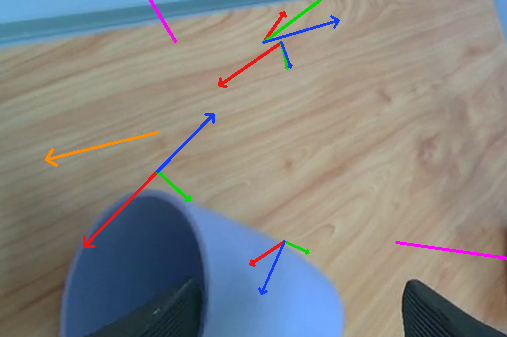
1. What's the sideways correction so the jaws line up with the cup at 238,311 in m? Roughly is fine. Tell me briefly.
Measured left/right from the fingertips, the cup at 238,311 sits 0.02 meters left.
